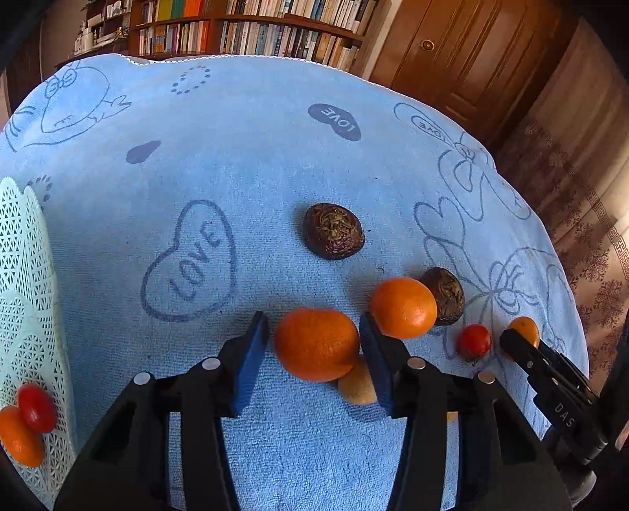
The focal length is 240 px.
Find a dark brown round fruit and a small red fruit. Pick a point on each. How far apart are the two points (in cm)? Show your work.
Dark brown round fruit: at (333, 231), depth ≈ 14.6 cm
Small red fruit: at (475, 339), depth ≈ 13.5 cm
Offset across the image ≈ 12.6 cm
Depth offset = 14.6 - 13.5 = 1.1 cm
Straight-line distance = √(offset across the image² + depth offset²) = √(12.6² + 1.1²) = 12.6 cm
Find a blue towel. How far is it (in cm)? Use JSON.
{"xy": [175, 180], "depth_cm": 15.4}
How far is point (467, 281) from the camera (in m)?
0.182
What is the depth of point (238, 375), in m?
0.072
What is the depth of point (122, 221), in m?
0.127
